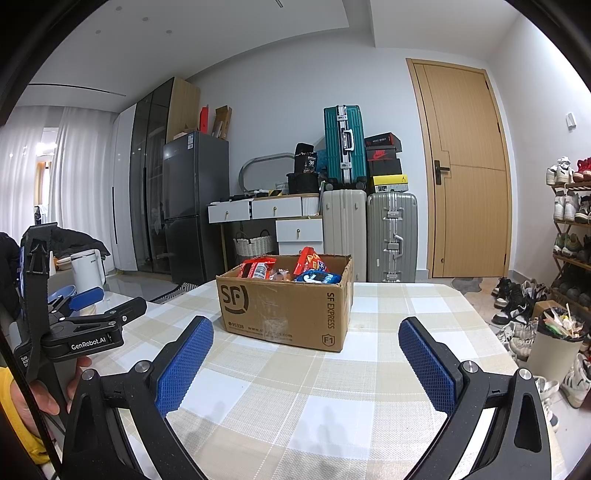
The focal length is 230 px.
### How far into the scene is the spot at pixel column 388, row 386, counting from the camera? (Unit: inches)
~9.2 inches

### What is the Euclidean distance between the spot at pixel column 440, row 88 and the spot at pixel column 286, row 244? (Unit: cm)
~268.4 centimeters

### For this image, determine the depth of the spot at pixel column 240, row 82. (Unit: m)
~2.289 meters

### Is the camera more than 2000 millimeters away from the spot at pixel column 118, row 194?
yes

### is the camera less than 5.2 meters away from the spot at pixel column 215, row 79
yes

